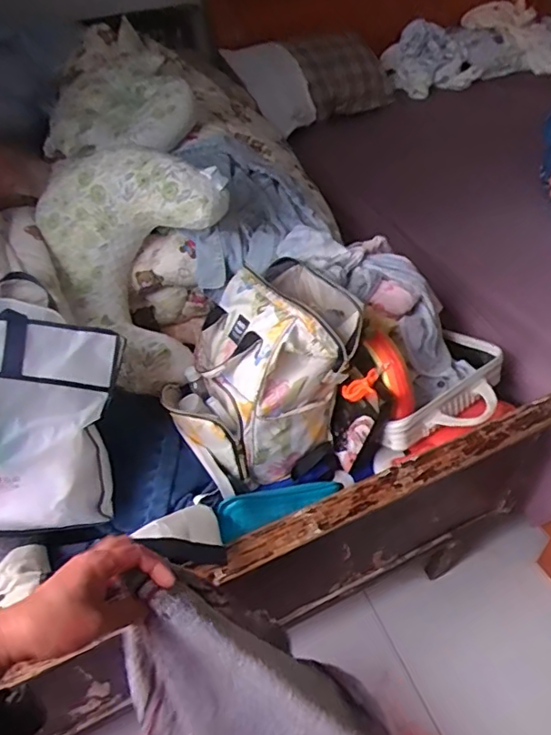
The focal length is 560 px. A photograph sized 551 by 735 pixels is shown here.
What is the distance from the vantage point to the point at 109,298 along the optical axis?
3.893ft

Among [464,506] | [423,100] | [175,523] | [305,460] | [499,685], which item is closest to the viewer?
[175,523]

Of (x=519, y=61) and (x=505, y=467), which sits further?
(x=519, y=61)

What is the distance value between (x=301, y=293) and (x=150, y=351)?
12.63 inches

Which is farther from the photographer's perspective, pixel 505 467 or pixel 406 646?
pixel 406 646

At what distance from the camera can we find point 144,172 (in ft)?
3.540

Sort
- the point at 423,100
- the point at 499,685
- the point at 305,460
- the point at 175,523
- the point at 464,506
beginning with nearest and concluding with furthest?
the point at 175,523 < the point at 305,460 < the point at 464,506 < the point at 499,685 < the point at 423,100

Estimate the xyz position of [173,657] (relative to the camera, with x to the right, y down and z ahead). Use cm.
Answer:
(-8.9, 25.2, 48.4)

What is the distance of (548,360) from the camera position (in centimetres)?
121.4

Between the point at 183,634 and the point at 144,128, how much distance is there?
3.850 ft

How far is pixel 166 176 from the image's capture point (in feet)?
3.494

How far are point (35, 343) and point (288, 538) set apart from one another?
50.0 cm

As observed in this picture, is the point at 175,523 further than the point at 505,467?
No

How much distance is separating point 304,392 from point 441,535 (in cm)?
51.0

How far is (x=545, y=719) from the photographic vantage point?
50.40 inches

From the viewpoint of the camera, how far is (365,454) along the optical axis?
102.1cm

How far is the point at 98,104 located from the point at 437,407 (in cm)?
108.2

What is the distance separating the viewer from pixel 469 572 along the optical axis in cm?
144.8

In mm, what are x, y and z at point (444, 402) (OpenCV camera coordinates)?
(324, 67, 1068)

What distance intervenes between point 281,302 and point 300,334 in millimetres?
77

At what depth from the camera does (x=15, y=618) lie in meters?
0.405

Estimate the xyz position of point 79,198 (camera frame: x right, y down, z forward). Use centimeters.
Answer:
(-39.4, -33.9, 111.8)

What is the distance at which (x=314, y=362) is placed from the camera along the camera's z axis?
963 mm
